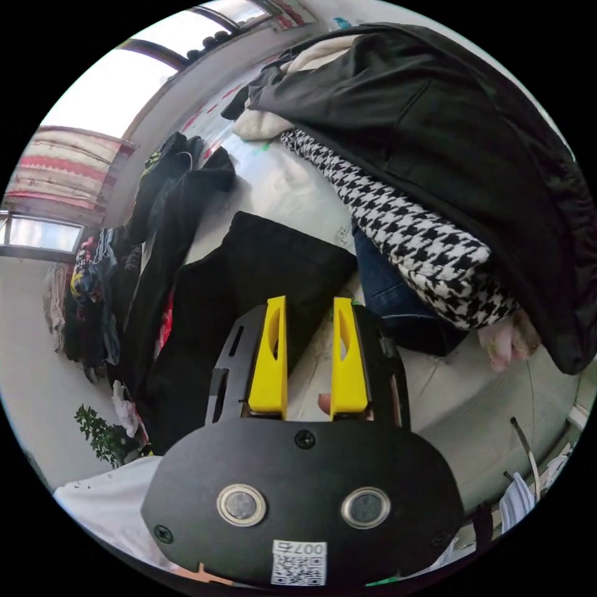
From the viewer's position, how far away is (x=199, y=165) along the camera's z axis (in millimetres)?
345

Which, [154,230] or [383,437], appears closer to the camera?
[383,437]

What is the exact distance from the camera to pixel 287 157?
0.21m

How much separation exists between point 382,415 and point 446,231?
3.57 inches

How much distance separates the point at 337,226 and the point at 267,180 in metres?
0.15

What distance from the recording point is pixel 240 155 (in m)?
0.27

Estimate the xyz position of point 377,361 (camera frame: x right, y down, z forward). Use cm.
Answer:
(3.6, 2.6, 7.3)

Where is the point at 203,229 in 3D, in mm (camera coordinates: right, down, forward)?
(-184, -142, 285)

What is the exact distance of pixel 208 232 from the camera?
276 millimetres

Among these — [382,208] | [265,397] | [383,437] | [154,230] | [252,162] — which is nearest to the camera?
[383,437]

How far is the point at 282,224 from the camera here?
0.669ft

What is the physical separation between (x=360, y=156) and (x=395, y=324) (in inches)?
4.97

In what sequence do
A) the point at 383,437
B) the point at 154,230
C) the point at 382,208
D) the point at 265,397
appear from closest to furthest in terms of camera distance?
1. the point at 383,437
2. the point at 265,397
3. the point at 382,208
4. the point at 154,230

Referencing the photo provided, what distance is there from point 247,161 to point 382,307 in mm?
337

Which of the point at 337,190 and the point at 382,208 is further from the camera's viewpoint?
the point at 337,190

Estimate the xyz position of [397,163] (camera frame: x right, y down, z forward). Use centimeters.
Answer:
(6.5, -9.3, 8.2)

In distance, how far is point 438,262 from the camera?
0.220 feet

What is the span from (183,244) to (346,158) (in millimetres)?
328

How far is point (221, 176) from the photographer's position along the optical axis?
239 millimetres

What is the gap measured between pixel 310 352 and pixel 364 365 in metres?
0.11

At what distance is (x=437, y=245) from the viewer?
0.221 ft

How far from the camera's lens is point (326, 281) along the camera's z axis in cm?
15.7

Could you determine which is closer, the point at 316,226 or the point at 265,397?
the point at 265,397
